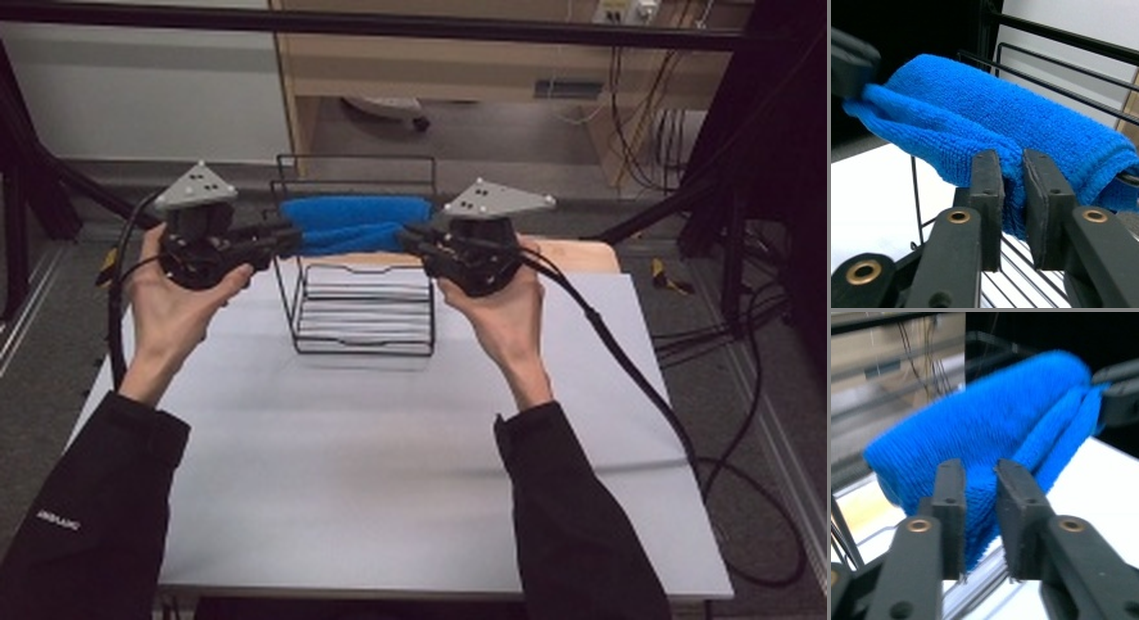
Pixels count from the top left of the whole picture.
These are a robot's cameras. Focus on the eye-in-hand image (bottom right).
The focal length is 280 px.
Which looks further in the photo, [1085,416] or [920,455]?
[1085,416]

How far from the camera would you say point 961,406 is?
14.8cm

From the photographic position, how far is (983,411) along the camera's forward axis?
15.2 cm

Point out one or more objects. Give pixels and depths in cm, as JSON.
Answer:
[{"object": "cloth", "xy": [999, 408], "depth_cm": 15.6}]

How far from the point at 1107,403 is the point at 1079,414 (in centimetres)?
1.8

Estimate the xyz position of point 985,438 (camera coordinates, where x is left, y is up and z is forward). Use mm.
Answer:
(0, 15, 152)

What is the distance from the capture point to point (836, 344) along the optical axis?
1178 mm

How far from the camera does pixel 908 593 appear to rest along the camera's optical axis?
0.161 feet

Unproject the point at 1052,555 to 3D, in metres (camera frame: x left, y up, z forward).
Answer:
(-0.016, -0.021, 0.069)

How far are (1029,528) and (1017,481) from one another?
0.02 meters

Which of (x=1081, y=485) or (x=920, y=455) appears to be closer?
(x=920, y=455)

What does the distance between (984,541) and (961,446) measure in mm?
49

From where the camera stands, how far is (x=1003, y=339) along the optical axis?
1436 mm

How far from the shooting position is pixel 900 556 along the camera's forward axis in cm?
5.9

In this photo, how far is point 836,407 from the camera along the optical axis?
1.77m

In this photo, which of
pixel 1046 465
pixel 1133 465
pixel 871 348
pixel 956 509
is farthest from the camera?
pixel 871 348

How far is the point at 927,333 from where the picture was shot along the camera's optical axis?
1.43 m

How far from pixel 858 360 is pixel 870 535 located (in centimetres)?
118.2
